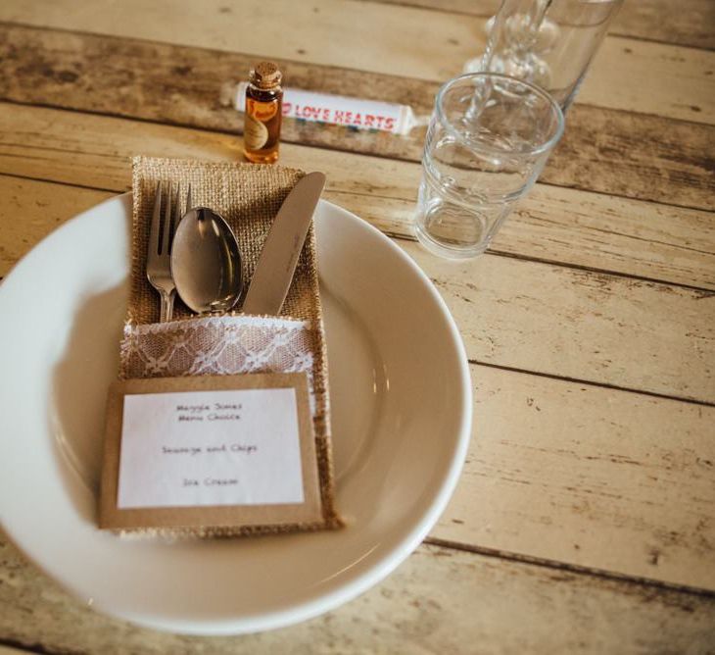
estimated width of the menu card:
9.3 cm
camera depth of the menu card:
40.3 cm
the candy wrapper longest visible dimension:
12.3 cm
the burlap cutlery pouch vs the clear drinking glass at (482, 159) bigger:
the burlap cutlery pouch
the burlap cutlery pouch - width:
9.8 cm
the clear drinking glass at (482, 159) width (real):
7.1 cm
